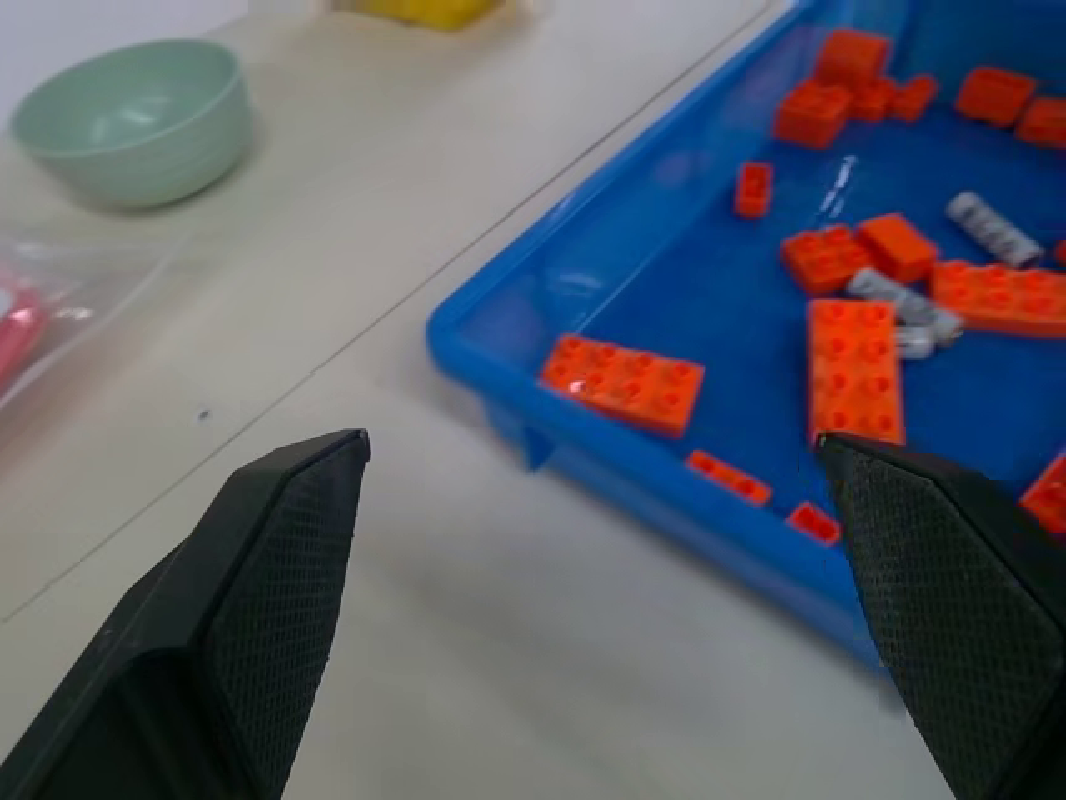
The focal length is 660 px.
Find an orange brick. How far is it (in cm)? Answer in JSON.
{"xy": [901, 250], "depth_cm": 28.2}
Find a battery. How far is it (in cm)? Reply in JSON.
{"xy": [990, 229], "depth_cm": 28.9}
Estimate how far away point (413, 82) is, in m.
0.465
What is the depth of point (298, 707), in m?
0.073
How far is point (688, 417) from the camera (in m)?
0.258
